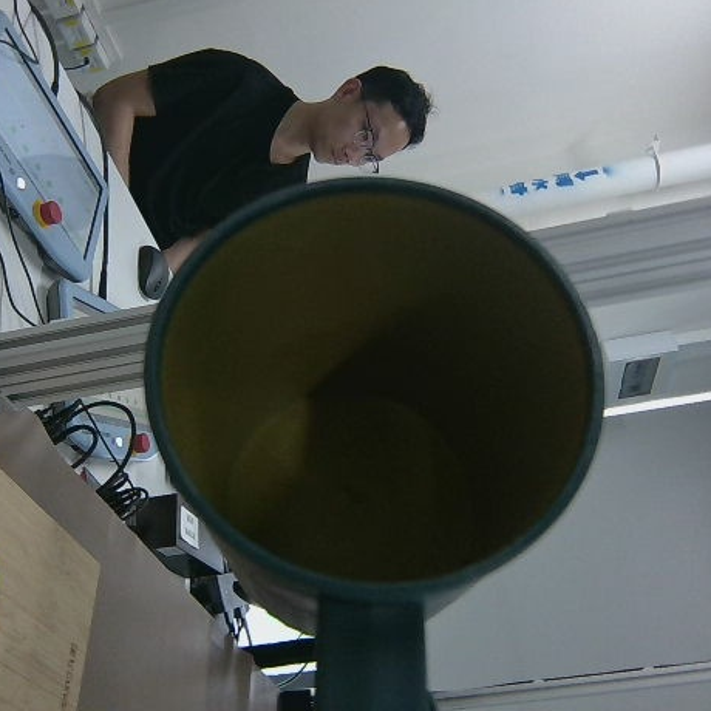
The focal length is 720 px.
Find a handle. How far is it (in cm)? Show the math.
Location: (368, 645)
Opposite edges: (317, 653), (424, 653)
Size in the image = 424 - 317 = 107 px
Actual size ≈ 1.5 cm
Depth = focal length × actual size / size in the image = 720 × 1.5 / 107 = 10.1 cm
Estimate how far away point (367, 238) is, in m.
0.139
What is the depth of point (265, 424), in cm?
18.7
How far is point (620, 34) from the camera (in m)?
2.430
